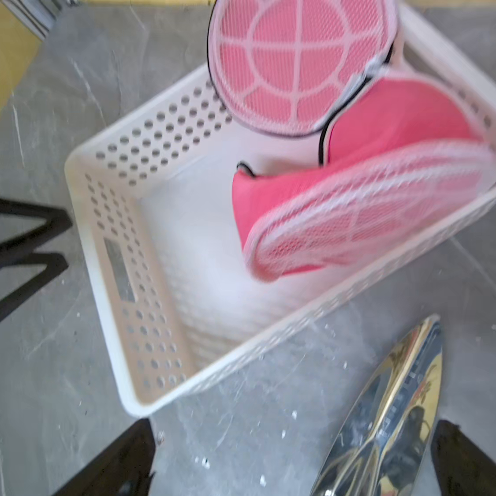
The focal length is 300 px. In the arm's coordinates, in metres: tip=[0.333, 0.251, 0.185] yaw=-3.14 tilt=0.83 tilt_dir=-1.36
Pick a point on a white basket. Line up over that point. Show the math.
White basket: at (150, 173)
Spot straight below the gripper: (333, 401)
Error right in the image ≈ -0.206 m
Error up in the image ≈ 0.230 m
Image right, in the arm's axes = (cos(yaw), sin(yaw)) = (cos(-3.14), sin(-3.14)) = (-1.000, -0.002)
Image up, in the arm's axes = (-sin(yaw), cos(yaw)) = (0.002, -1.000)
Move = error right × image right + error up × image up = -0.206 × (-1.000, -0.002) + 0.230 × (0.002, -1.000) = (0.206, -0.230) m
New position = tip + move = (0.333, 0.251) + (0.206, -0.230) = (0.539, 0.021) m
Length of the move = √(0.206² + (-0.230)²) = 0.309 m
Already lined up (within 0.02 m)? 0.309 ≥ 0.02, so no
